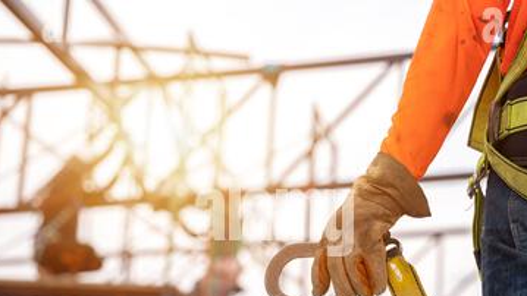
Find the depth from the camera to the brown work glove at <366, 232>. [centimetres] Approximately 166.7 centimetres
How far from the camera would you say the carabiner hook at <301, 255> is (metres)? Approximately 1.697 metres
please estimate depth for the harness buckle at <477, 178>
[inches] Approximately 68.0 inches
